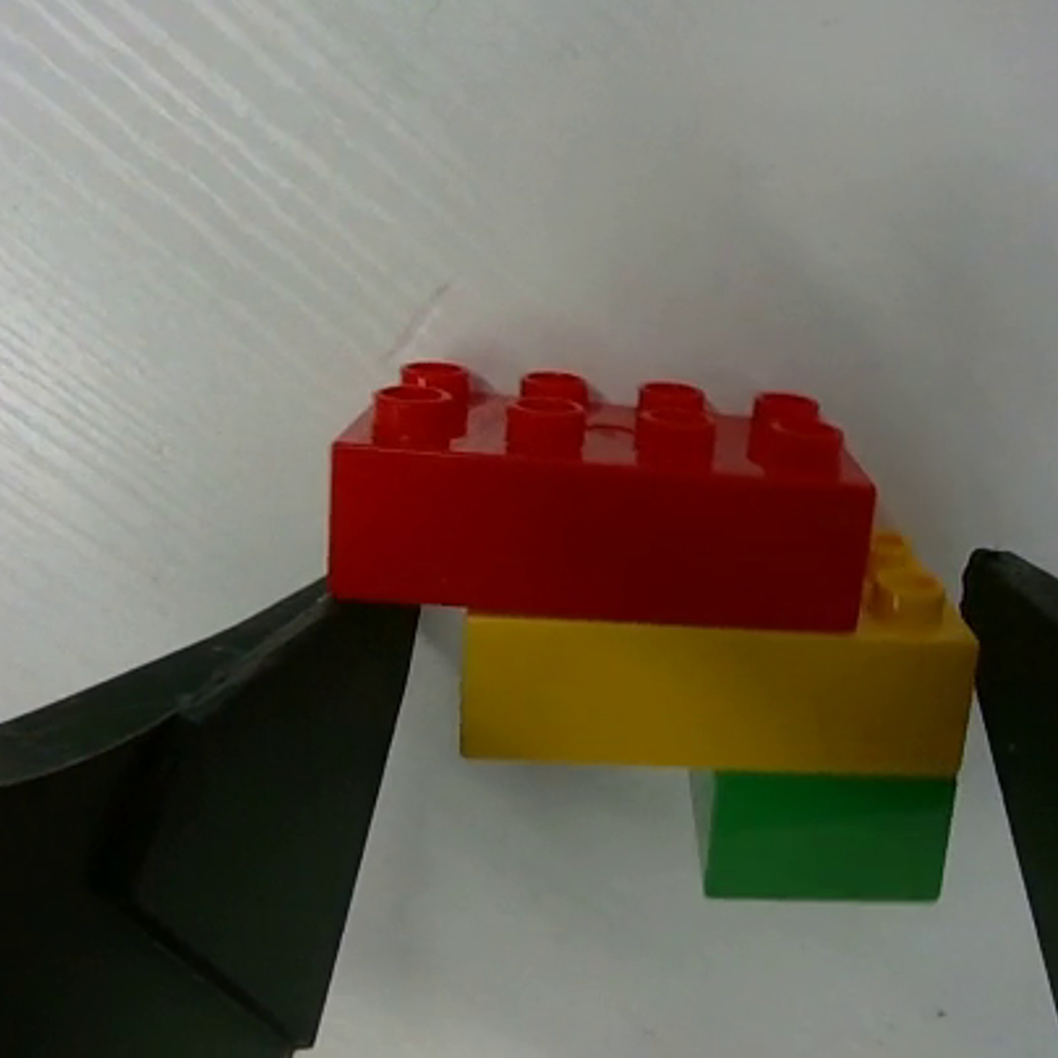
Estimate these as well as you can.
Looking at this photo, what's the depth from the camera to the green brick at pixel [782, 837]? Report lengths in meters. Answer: 0.125 m.
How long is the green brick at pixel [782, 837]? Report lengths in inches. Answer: 1.2 in.
